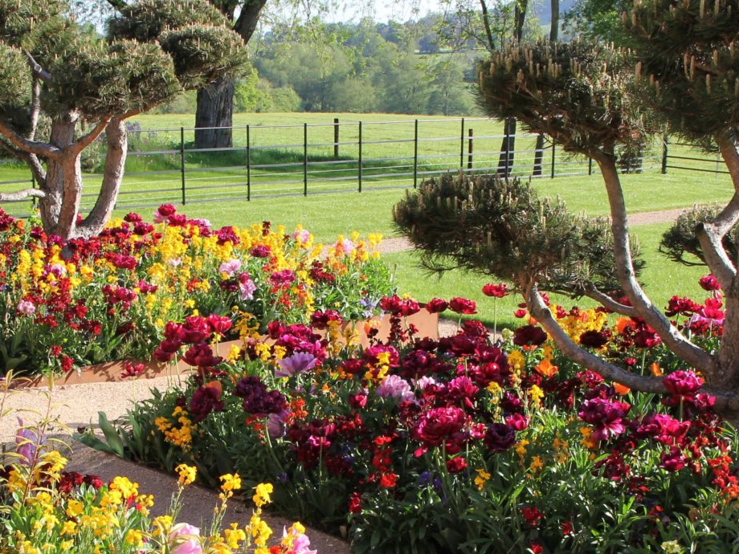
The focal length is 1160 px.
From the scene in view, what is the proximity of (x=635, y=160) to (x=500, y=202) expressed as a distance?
838 mm

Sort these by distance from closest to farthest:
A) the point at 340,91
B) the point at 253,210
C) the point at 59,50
the point at 59,50, the point at 253,210, the point at 340,91

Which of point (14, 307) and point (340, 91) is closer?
point (14, 307)

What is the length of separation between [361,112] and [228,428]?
58.1m

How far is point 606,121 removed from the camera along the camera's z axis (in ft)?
18.2

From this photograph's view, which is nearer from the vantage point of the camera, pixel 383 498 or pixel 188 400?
pixel 383 498

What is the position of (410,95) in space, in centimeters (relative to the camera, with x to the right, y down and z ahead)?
(231, -1025, 6718)

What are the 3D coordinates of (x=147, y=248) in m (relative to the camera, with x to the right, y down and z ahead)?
(-1.75, -0.22, 9.10)

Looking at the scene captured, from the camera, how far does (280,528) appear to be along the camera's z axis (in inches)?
189

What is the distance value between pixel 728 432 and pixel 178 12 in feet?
24.6

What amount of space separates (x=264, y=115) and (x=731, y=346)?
5280cm

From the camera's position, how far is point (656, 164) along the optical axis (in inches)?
1145

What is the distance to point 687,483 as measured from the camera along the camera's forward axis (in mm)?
4366

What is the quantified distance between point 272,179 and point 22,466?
65.3 ft

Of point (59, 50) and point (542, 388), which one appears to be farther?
point (59, 50)

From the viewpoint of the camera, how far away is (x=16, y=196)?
9.77 metres

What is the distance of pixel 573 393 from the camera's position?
494 cm

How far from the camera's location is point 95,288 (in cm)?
787

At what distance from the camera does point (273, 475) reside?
4979 millimetres

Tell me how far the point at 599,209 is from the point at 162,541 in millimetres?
16507

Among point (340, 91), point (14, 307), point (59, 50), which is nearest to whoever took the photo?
point (14, 307)

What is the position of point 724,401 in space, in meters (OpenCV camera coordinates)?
(1.64, 0.58, 5.43)

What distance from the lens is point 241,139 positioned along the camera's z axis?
37182mm
